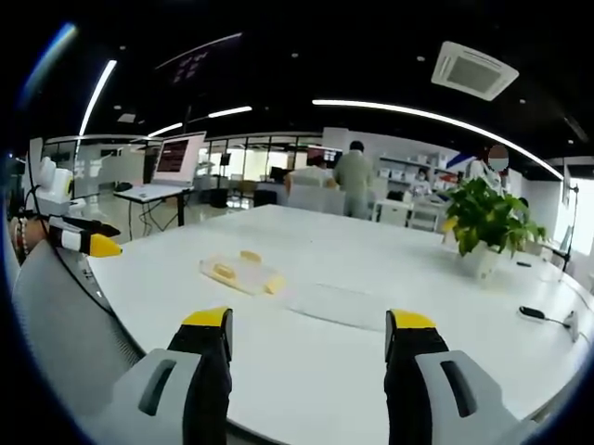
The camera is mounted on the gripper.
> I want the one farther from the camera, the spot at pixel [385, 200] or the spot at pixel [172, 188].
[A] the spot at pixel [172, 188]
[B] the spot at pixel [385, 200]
B
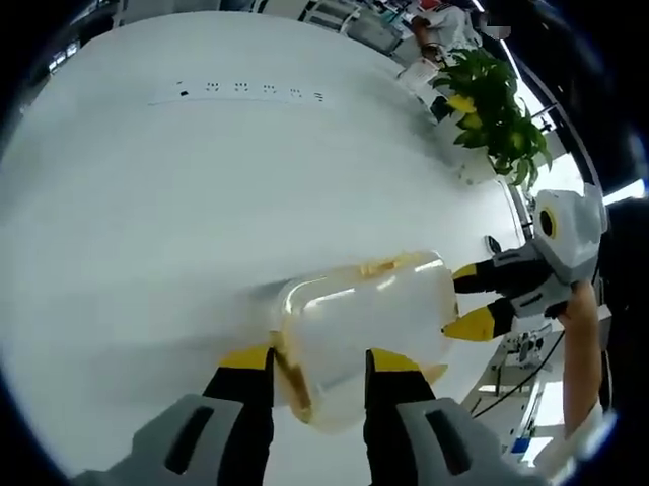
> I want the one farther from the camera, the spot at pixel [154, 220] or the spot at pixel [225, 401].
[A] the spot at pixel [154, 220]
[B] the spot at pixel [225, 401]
A
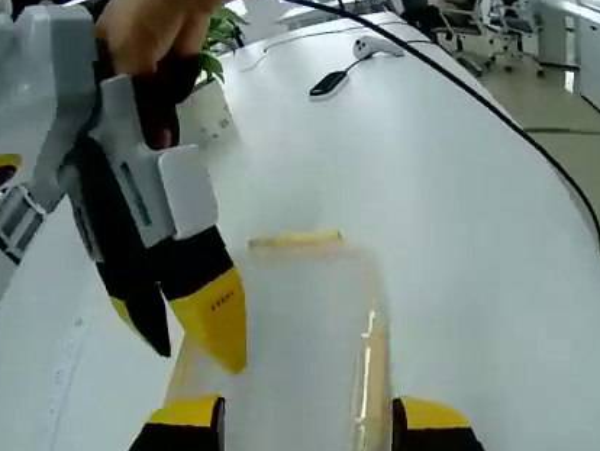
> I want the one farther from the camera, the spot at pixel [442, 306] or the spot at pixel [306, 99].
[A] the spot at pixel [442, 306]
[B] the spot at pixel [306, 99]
B
